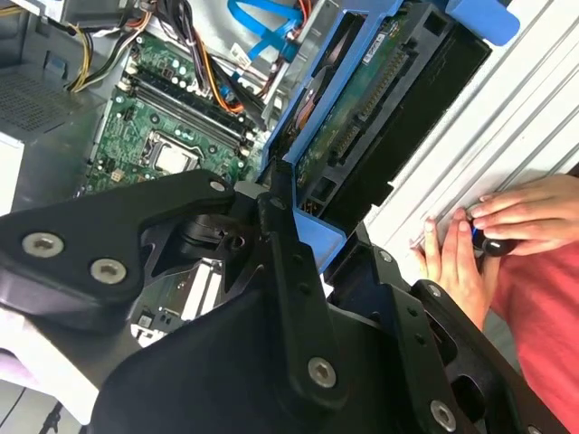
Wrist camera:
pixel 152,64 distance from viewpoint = 393mm.
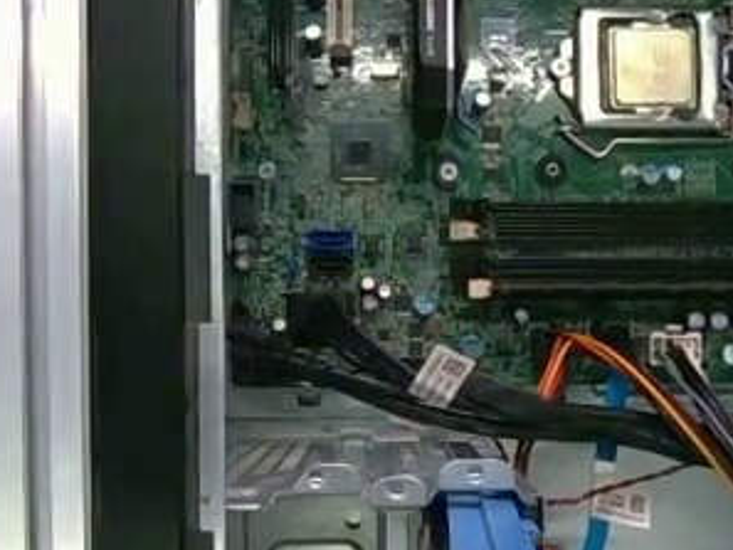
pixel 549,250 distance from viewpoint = 358mm.
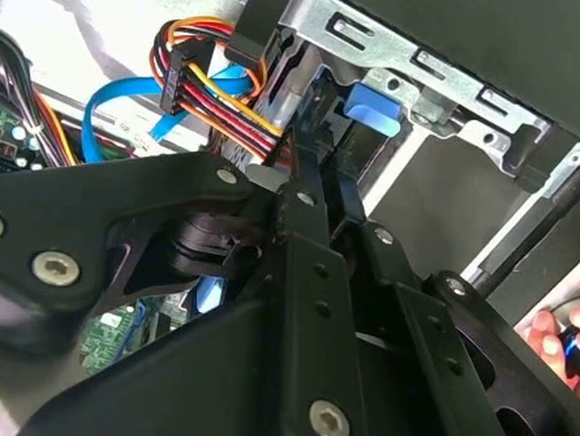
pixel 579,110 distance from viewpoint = 139mm.
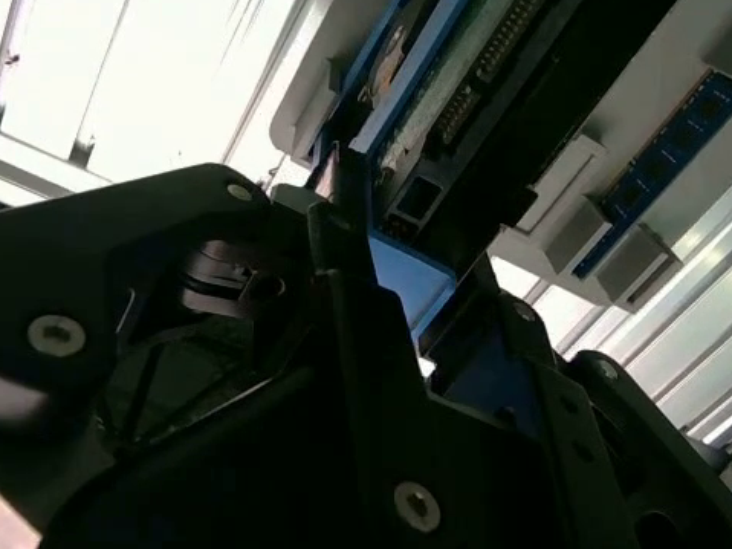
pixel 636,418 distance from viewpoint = 112mm.
